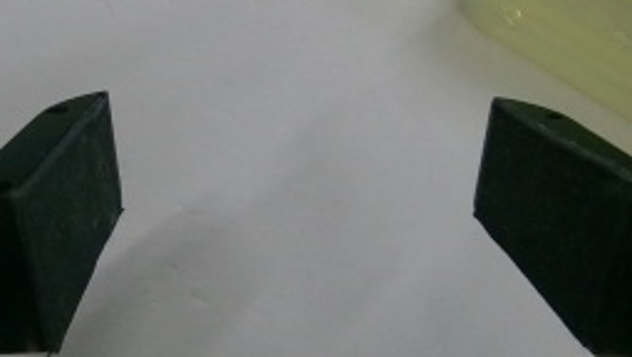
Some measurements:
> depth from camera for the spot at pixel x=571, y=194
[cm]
8.7 centimetres
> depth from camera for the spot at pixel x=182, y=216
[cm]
13.6 centimetres
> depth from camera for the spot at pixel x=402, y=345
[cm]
13.9 centimetres
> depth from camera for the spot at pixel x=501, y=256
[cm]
16.2 centimetres
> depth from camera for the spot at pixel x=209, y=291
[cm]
12.9 centimetres
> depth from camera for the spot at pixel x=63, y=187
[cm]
7.8 centimetres
